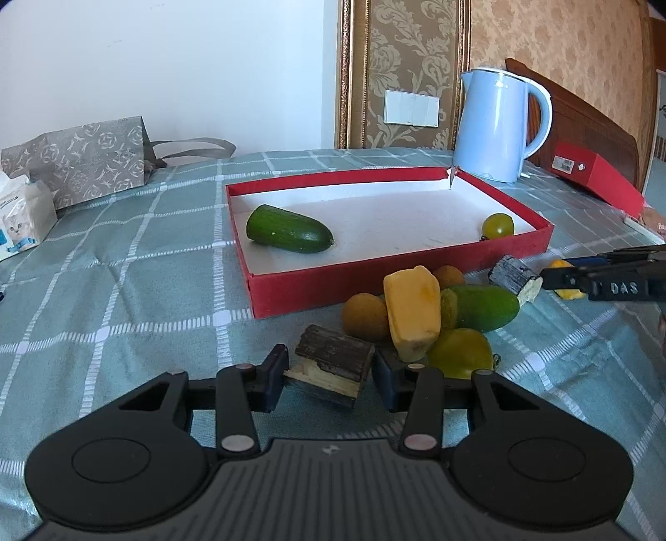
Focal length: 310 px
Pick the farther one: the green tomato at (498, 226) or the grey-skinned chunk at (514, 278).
The green tomato.

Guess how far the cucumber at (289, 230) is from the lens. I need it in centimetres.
24 cm.

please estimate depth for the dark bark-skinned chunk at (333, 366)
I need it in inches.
5 in.

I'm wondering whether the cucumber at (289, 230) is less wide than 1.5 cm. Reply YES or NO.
NO.

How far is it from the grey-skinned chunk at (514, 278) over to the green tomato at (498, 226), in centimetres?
10 cm.

